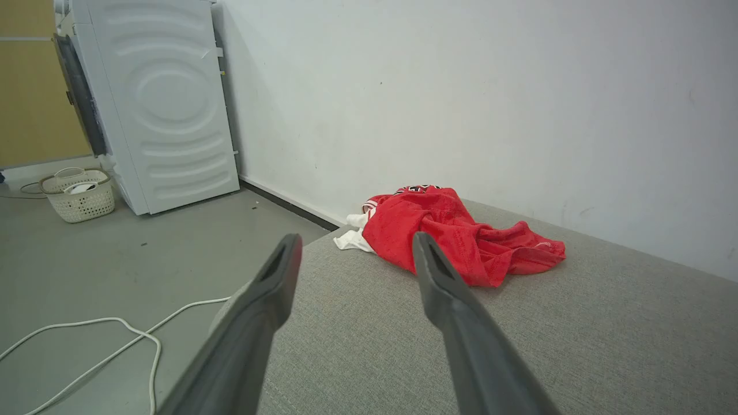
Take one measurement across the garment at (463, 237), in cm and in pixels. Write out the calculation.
Real size ≈ 24.7 cm
Endpoints: (370, 217), (562, 259)
Apparent size = √((562 − 370)² + (259 − 217)²) = 197 px
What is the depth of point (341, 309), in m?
0.318
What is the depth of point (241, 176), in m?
1.642
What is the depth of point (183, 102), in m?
1.245
